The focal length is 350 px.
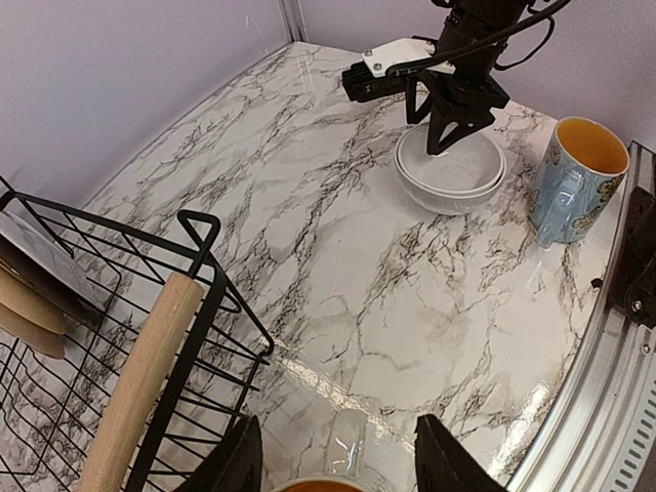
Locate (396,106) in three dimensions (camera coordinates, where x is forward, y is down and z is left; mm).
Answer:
(491, -224, -94)

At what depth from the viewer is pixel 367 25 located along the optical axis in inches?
22.96

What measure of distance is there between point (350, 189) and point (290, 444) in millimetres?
290

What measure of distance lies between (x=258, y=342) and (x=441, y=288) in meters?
0.188

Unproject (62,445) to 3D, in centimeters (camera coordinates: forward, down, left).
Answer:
(28.9, 23.7, 33.6)

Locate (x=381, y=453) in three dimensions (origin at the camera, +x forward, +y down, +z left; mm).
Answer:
(259, 170, -40)

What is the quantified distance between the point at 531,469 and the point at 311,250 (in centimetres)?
31.1

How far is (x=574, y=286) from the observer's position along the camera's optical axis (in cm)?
30.3

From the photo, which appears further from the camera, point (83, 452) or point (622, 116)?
point (622, 116)

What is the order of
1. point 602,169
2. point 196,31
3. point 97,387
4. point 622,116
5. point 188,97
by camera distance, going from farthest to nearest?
point 188,97 → point 196,31 → point 622,116 → point 97,387 → point 602,169

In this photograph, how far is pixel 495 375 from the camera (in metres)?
0.276

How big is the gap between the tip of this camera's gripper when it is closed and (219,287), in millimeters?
124

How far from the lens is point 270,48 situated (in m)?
0.683

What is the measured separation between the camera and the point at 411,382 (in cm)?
28.8

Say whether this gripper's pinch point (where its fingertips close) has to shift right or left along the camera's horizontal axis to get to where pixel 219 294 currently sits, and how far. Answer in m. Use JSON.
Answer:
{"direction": "left", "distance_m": 0.067}

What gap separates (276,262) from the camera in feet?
1.234

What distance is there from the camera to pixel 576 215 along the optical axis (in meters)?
0.283

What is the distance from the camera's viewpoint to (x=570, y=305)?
11.56 inches

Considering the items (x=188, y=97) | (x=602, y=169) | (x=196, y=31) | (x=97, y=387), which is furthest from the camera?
(x=188, y=97)

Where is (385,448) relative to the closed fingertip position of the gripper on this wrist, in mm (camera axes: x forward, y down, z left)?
(168, 113, -43)

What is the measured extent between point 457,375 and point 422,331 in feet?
0.174

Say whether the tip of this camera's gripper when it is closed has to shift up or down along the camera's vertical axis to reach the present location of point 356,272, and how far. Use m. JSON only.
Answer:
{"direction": "up", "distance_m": 0.034}

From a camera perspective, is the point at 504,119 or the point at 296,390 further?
the point at 504,119

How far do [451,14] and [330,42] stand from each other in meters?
0.524

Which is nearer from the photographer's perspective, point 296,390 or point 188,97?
point 296,390

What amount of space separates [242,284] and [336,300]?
0.107m

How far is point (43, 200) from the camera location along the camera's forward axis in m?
0.283
